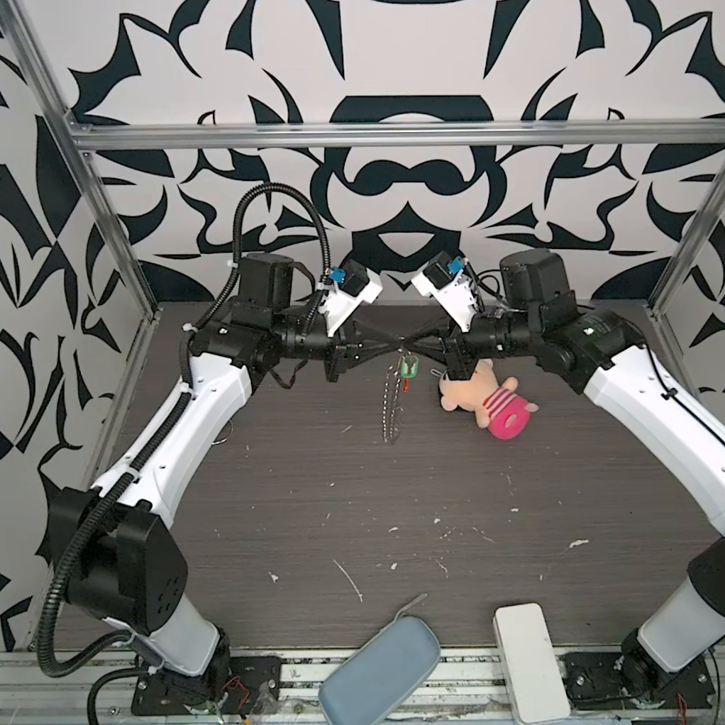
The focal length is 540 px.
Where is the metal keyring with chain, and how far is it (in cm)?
(391, 384), 79.1 cm
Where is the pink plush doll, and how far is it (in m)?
(498, 408), 0.987 m
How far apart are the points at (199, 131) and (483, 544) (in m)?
0.870
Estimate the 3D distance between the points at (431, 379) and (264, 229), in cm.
47.4
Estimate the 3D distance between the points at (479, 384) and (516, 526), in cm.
25.9
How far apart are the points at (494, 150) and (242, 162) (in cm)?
47.6
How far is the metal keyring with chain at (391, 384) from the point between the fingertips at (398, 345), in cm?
8.1
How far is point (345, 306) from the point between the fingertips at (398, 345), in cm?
10.9
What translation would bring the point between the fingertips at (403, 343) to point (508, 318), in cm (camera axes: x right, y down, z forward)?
12.3, -2.9, -7.9
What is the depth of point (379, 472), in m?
0.967
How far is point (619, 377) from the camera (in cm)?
52.2
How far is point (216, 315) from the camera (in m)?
0.636
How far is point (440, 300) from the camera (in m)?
0.641
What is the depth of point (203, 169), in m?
1.027
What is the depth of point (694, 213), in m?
1.114
